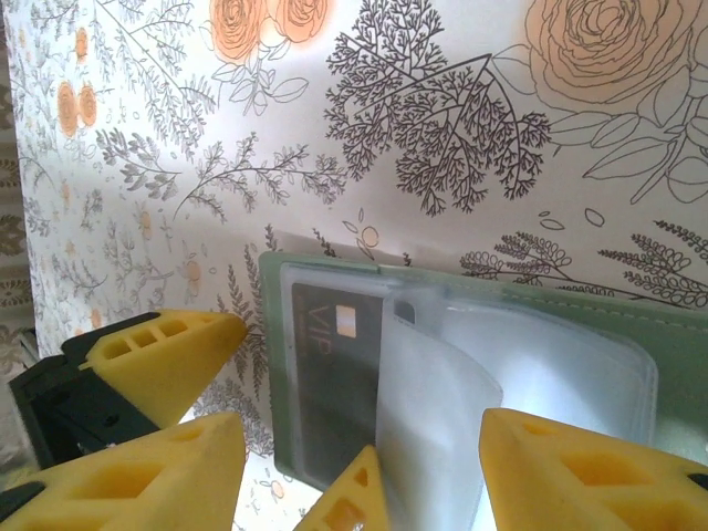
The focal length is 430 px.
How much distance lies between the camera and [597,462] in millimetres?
71

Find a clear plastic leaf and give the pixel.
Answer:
[430, 408]

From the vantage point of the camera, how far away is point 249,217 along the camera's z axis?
0.20 m

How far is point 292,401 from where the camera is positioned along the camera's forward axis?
0.599ft

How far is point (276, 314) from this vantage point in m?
0.18

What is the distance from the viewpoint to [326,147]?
0.529 ft

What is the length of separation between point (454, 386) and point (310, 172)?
9.6 centimetres

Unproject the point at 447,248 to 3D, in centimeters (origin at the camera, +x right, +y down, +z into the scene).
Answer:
(2.8, -0.5, 13.6)

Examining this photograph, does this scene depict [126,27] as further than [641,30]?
Yes

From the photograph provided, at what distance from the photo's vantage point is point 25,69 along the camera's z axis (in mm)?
368

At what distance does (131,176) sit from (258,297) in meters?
0.14

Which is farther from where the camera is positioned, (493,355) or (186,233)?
(186,233)

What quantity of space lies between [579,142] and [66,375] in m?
0.18

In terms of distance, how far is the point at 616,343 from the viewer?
4.03 inches

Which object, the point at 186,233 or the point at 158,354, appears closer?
the point at 158,354

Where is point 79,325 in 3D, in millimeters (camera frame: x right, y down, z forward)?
(-245, 53, 376)

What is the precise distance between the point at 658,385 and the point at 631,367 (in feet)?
0.04

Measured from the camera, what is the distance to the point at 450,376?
0.403ft
